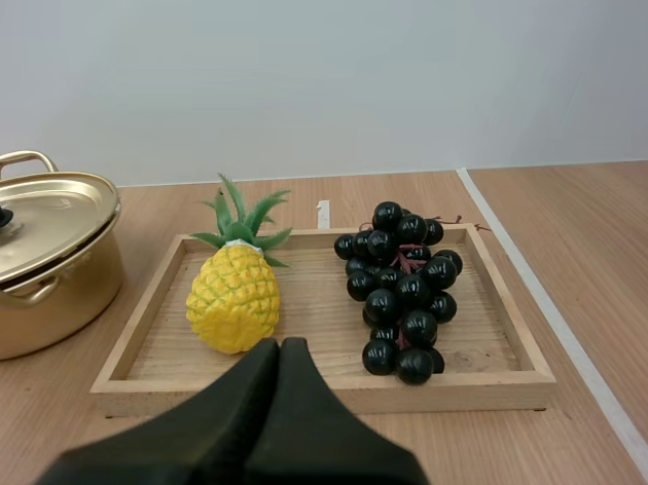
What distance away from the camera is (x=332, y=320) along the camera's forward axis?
0.283 meters

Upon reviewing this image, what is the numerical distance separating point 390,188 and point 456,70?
0.140 meters

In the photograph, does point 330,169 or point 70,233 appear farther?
point 330,169

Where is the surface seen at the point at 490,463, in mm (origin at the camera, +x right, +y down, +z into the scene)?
(87, 116, 204)

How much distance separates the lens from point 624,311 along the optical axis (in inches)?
11.21

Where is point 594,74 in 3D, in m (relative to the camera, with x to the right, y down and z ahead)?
(0.286, -0.178, 0.419)

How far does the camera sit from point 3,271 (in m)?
0.241

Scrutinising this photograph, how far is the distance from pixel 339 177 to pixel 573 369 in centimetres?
31.6

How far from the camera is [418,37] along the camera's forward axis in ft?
1.303

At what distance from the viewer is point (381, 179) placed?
475 millimetres

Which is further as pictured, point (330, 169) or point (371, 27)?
point (330, 169)

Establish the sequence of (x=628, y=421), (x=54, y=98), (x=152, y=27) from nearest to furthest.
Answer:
(x=628, y=421)
(x=152, y=27)
(x=54, y=98)

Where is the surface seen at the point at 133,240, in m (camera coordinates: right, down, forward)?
(-0.190, -0.001, 0.396)

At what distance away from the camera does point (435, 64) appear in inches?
16.25

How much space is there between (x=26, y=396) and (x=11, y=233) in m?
0.111

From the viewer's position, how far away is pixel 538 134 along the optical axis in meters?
0.458

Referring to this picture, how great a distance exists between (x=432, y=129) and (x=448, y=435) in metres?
0.339

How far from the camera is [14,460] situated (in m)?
0.220

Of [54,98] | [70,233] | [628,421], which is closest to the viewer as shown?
[628,421]

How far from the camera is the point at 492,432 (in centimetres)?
21.8

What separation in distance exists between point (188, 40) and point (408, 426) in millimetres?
397

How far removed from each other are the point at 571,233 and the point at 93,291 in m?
0.410
